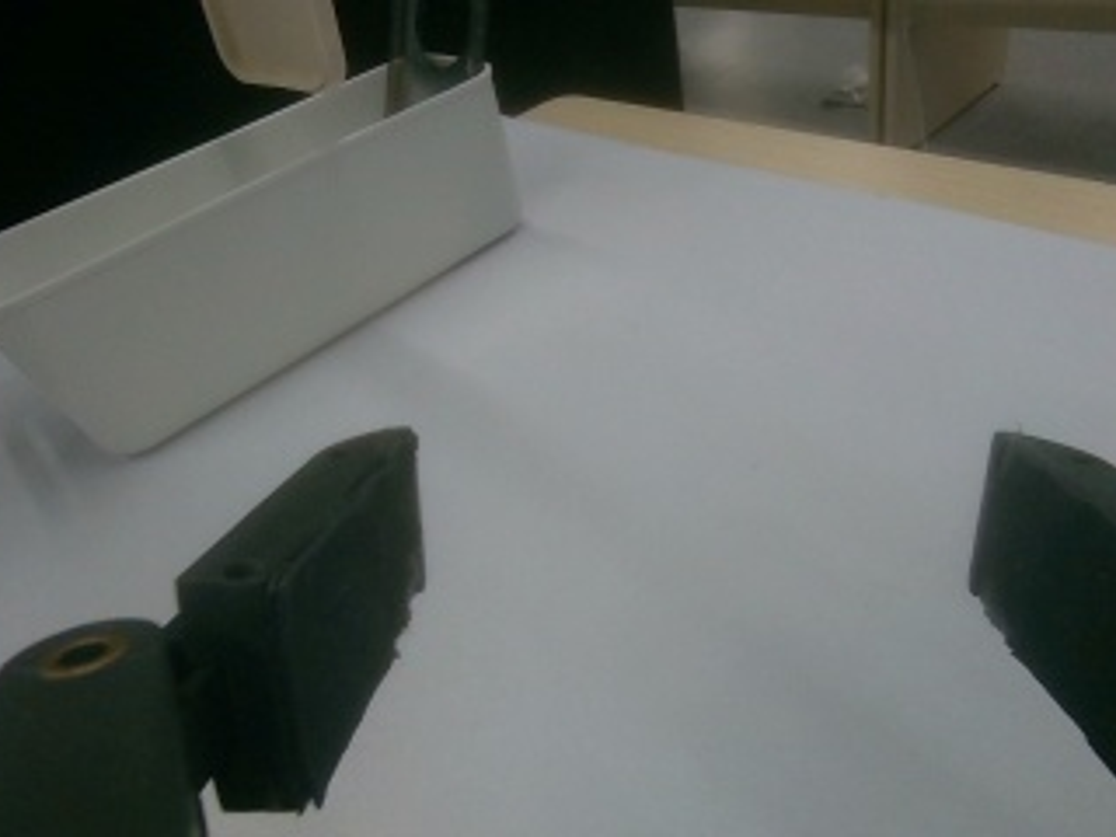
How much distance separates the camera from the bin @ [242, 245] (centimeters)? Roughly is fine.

around 36 centimeters

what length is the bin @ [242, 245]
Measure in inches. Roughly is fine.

around 10 inches

